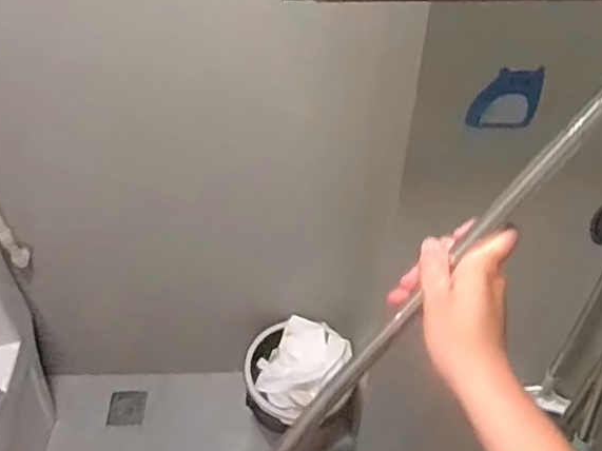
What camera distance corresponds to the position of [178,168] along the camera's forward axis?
1468 mm

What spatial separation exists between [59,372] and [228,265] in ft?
1.67

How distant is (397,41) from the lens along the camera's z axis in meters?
1.33

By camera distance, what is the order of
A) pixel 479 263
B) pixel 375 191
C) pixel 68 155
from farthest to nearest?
pixel 375 191, pixel 68 155, pixel 479 263

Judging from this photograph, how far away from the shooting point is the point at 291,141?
4.818 ft

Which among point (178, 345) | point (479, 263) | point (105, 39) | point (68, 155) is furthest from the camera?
point (178, 345)

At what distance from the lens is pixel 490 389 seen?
0.46m

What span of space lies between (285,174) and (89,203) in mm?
446

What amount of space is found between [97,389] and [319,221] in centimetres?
72.3

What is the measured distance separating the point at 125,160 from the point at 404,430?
89.3 centimetres

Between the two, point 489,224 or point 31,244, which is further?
point 31,244

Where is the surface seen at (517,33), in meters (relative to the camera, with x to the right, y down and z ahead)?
(0.257, -0.231, 0.783)

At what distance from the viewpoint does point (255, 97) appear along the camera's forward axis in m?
1.40

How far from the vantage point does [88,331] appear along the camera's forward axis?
5.328 feet

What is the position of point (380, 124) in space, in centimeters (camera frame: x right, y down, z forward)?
(17.1, -22.1, 142.5)

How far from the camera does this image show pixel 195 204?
1.53 metres

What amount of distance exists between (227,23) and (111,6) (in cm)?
23.5

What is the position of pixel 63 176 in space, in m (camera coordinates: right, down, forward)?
(-0.506, -0.105, 1.368)

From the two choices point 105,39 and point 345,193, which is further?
point 345,193

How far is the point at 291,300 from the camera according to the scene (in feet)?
5.36

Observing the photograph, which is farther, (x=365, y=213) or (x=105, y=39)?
(x=365, y=213)

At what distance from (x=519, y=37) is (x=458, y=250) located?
398 millimetres

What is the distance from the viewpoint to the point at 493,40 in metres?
0.80
